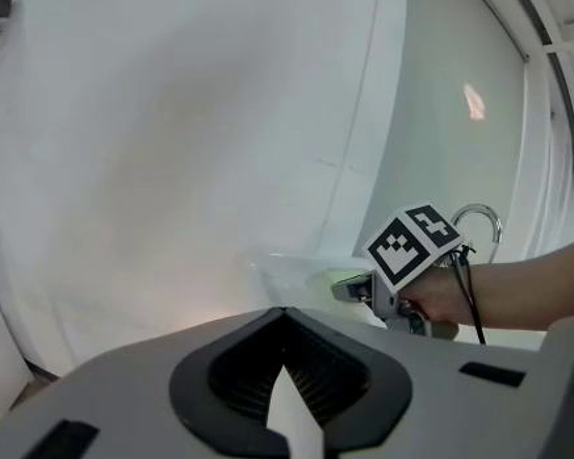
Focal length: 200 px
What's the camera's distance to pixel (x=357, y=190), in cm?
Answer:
41.7
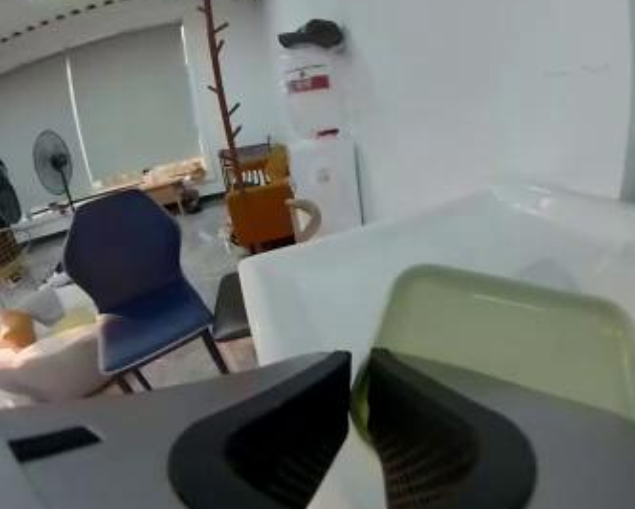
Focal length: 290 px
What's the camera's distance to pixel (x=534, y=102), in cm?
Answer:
37.6
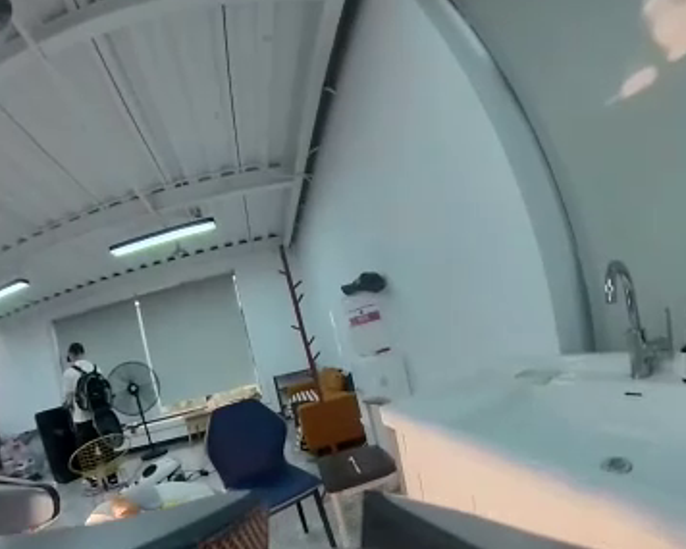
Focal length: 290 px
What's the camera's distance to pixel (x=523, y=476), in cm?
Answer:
32.2
